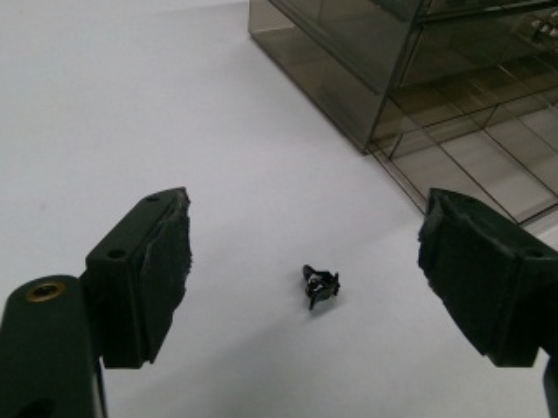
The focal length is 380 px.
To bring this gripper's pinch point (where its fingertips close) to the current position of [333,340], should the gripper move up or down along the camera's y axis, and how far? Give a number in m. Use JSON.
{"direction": "down", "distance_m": 0.040}

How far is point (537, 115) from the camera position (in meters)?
0.25

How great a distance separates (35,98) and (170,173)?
0.09 m

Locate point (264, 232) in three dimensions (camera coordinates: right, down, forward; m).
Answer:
(-0.006, 0.010, 0.158)

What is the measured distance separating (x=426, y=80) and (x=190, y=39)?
0.518 ft

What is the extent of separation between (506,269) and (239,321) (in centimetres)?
8.9

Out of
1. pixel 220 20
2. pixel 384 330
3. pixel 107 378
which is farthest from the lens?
pixel 220 20

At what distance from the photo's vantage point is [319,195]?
17.6 cm

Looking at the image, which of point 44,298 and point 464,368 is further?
point 464,368

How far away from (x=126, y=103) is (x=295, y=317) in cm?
14.5

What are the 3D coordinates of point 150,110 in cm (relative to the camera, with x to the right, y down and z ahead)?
(-6.8, -5.2, 19.9)

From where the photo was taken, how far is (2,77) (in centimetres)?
20.2

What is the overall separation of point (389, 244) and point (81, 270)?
0.12 meters

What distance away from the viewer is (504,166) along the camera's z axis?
20.7 cm

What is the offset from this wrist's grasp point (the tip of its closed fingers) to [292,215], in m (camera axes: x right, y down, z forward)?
(-0.005, -0.004, 0.053)

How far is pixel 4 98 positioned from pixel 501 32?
24.9 centimetres

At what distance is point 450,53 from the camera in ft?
0.56

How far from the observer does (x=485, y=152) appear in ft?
0.70

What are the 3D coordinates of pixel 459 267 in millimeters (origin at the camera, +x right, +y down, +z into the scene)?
(40, 13, 83)

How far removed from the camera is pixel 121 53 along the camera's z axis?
231 mm

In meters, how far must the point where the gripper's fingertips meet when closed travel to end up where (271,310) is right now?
0.04

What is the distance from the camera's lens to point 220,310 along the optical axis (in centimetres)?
13.4

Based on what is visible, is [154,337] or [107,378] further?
[107,378]

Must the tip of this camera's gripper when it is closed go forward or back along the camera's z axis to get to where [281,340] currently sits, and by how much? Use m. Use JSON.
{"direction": "forward", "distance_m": 0.018}

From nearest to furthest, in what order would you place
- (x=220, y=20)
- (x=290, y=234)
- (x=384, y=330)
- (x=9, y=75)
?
(x=384, y=330), (x=290, y=234), (x=9, y=75), (x=220, y=20)

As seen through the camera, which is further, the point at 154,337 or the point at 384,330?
the point at 384,330

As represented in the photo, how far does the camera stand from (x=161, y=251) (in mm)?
77
